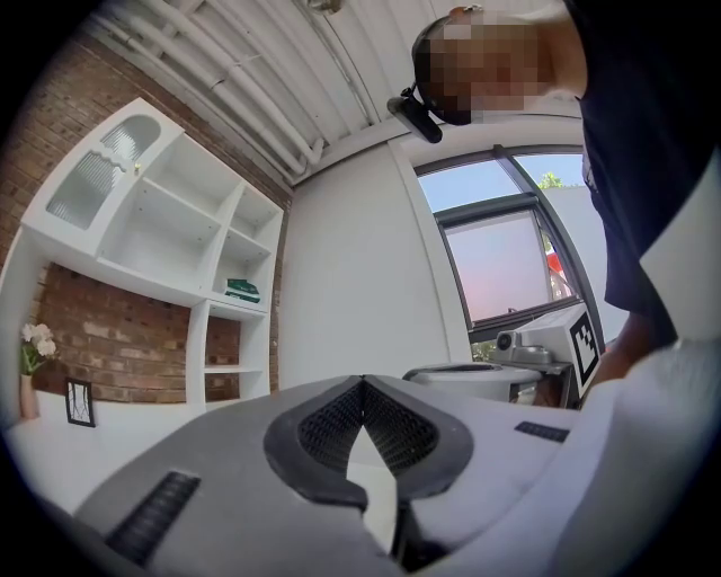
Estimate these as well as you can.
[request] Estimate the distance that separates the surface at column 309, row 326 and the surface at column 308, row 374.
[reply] 12.1in
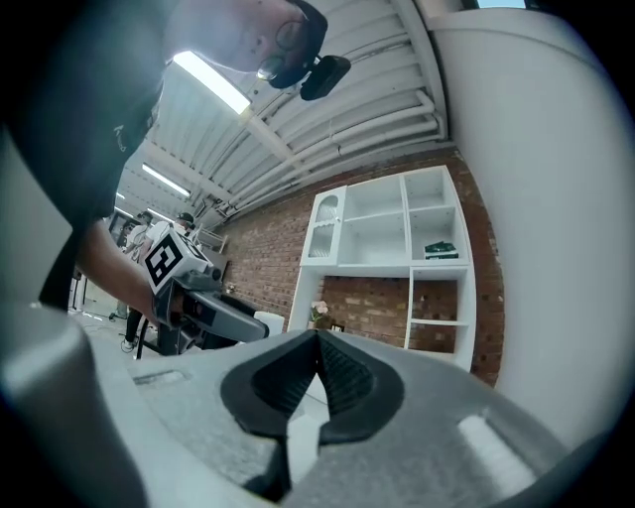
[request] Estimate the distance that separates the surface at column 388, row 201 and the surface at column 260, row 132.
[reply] 71.8in
